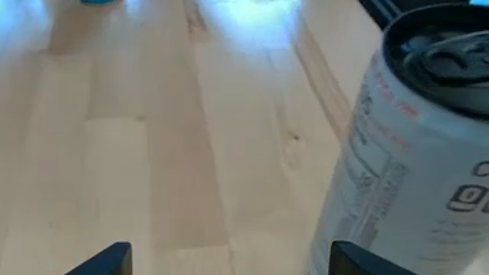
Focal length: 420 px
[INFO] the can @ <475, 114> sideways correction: 5.6 cm right
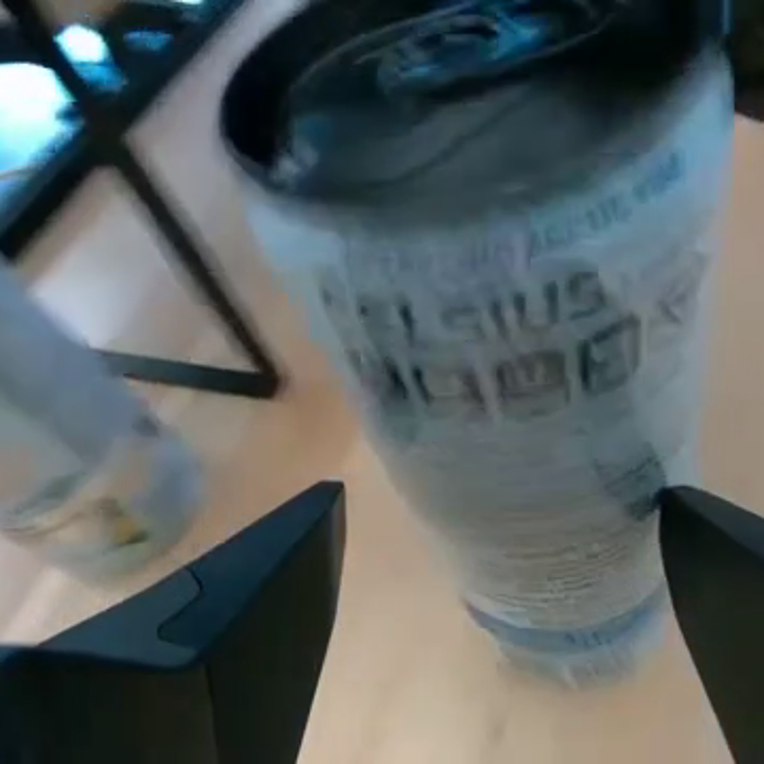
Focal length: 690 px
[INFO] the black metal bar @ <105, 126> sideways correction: 9.4 cm left
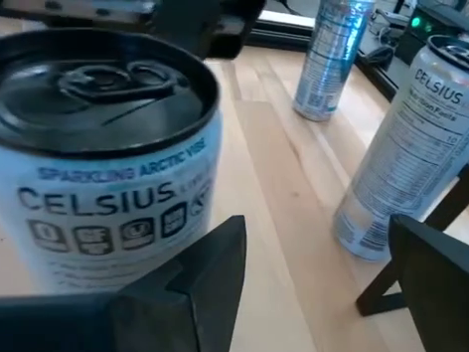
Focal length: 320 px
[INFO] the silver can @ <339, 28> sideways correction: 4.8 cm right
